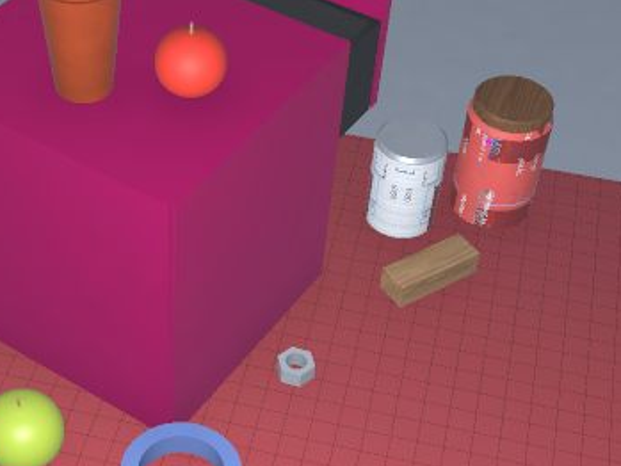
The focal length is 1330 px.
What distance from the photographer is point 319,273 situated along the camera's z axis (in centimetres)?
136.7

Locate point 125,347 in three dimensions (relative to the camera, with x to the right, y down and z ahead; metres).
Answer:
(-0.162, 0.101, 1.155)

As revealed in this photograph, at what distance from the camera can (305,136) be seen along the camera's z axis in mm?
1177

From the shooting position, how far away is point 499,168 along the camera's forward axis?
4.522 feet

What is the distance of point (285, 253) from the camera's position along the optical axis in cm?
125.7

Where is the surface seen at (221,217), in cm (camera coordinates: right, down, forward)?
(-7.3, -1.3, 109.1)

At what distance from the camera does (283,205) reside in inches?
47.31

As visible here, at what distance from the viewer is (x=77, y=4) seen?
1012 mm

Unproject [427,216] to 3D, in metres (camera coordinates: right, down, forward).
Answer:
(0.122, -0.017, 1.408)

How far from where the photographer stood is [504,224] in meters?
1.433

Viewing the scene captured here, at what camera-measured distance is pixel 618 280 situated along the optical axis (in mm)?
1401

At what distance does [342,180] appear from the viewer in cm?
148.2
